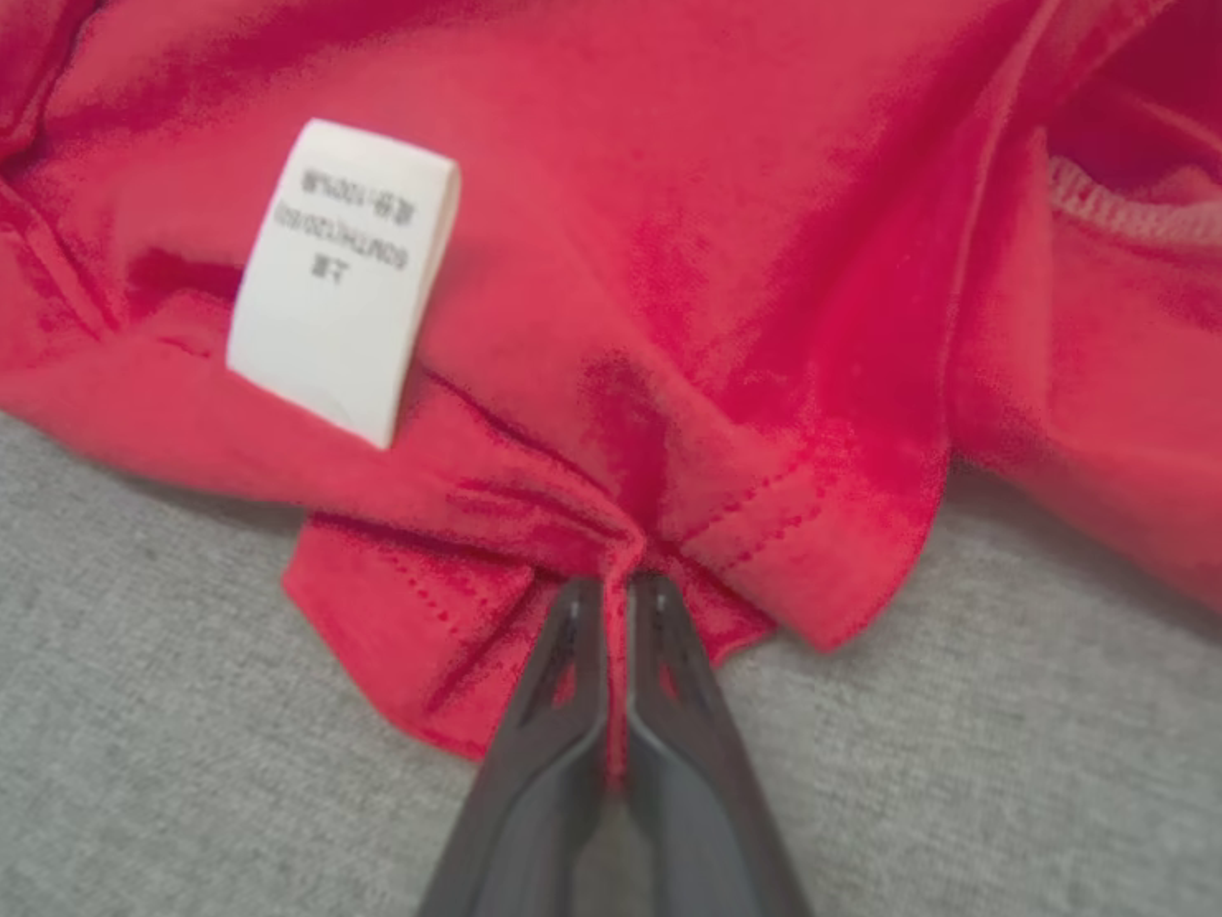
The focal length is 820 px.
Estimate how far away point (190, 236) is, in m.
0.116
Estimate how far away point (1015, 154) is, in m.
0.089
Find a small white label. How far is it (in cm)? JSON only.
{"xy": [350, 241], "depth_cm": 8.7}
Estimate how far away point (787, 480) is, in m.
0.086
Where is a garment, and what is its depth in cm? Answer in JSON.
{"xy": [1003, 170], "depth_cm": 8.8}
